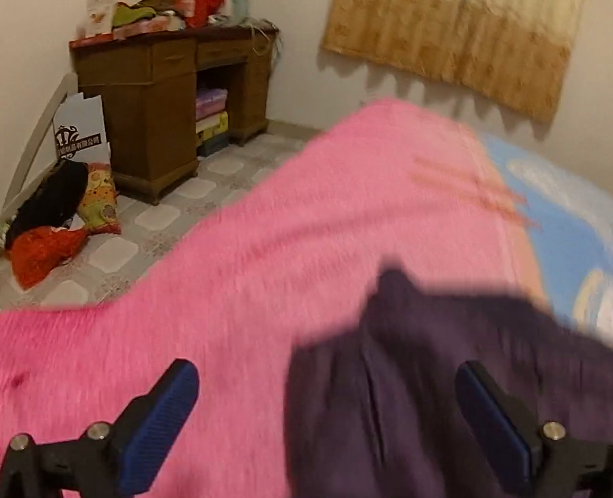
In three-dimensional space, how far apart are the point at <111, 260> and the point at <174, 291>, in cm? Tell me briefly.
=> The distance from the point at <111, 260> to the point at <174, 291> is 100.1 cm.
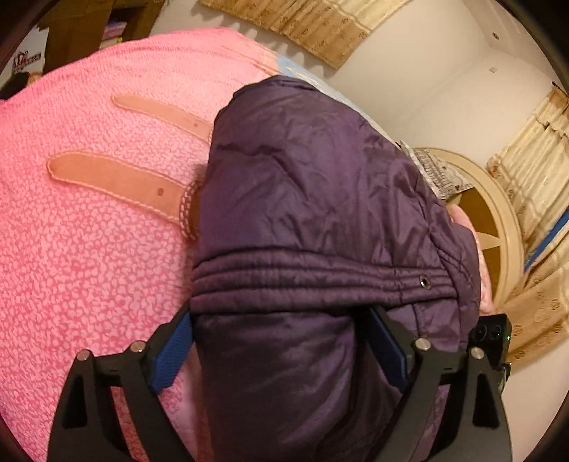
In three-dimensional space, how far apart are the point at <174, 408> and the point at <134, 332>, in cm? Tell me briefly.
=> The distance from the point at <174, 408> to the point at <134, 332> is 6.1 cm.
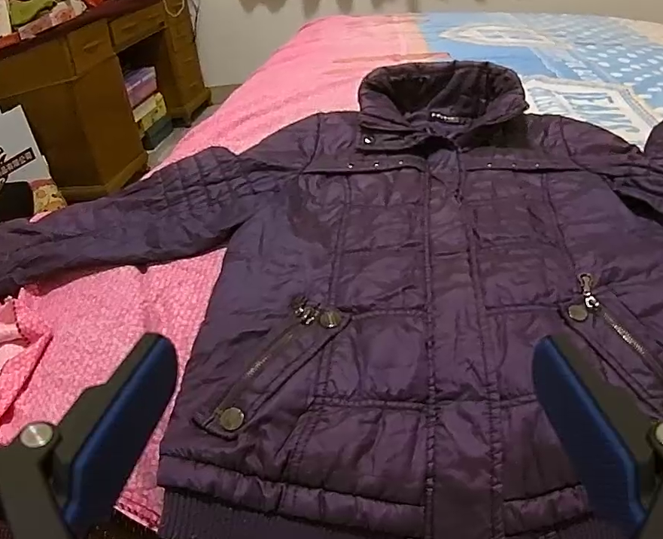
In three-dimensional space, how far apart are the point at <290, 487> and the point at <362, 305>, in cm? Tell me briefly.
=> The distance from the point at <290, 487> to the point at <362, 305> is 14.8 cm.
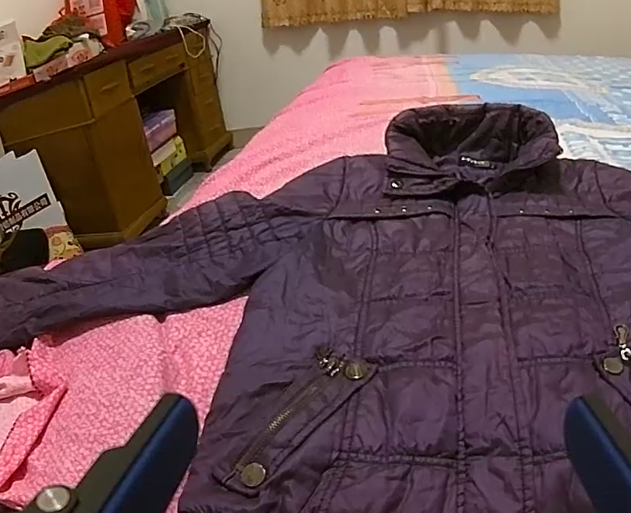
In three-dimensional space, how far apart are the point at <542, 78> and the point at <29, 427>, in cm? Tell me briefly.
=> The distance from the point at <542, 78> to the point at <29, 427> is 122.1 cm.
